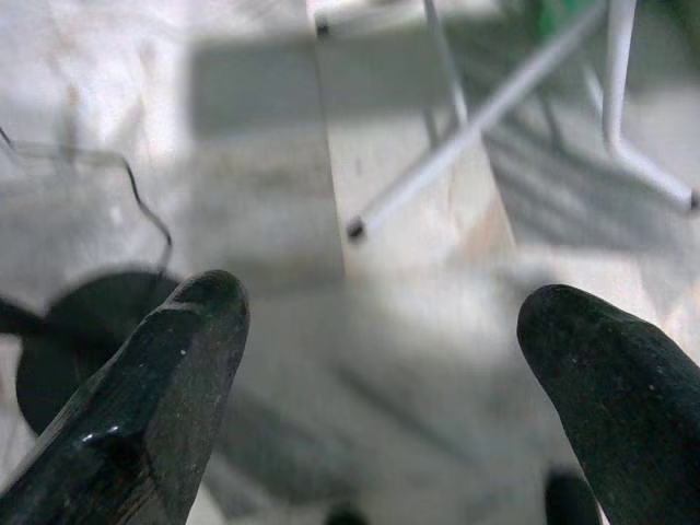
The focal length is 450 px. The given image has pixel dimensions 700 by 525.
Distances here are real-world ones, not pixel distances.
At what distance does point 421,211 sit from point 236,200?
332mm

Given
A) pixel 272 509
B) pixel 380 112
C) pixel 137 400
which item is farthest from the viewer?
pixel 380 112

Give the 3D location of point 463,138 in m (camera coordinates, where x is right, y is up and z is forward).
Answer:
(0.196, 0.222, 0.808)

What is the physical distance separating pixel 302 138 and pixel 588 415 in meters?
0.813

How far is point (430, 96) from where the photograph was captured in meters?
0.844

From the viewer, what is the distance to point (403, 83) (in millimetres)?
859

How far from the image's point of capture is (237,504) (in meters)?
0.642

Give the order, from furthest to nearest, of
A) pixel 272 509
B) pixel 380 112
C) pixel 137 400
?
pixel 380 112
pixel 272 509
pixel 137 400

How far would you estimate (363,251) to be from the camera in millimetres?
752

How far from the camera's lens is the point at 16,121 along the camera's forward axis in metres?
0.840

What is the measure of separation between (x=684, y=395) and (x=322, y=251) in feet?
2.312

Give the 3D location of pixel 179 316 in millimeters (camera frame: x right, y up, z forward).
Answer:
(-29, -9, 73)

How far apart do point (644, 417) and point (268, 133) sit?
0.847 meters

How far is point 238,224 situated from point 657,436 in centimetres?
76.7

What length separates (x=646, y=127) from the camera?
2.717 ft

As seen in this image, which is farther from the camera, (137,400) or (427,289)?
(427,289)

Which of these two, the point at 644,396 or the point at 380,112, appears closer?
the point at 644,396

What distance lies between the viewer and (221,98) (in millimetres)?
869

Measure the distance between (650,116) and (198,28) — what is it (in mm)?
919

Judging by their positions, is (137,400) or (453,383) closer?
(137,400)

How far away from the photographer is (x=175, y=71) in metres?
0.888

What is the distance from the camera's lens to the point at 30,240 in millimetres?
779

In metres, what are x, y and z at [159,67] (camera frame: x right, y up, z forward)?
(-0.399, 0.391, 0.891)
